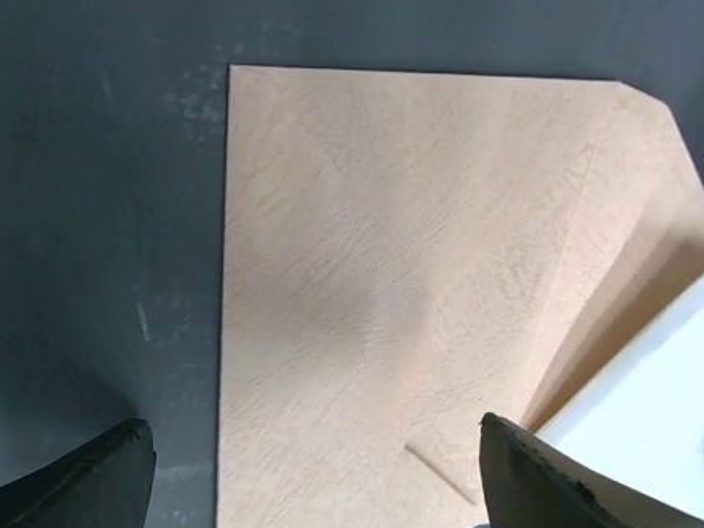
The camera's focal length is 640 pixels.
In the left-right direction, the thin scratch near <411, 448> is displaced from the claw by 32mm right.
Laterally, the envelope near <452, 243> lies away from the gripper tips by 37mm right.
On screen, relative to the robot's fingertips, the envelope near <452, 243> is higher.
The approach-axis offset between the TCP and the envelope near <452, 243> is 51mm.
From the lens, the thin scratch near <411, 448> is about 206mm away.
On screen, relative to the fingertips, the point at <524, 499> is lower.
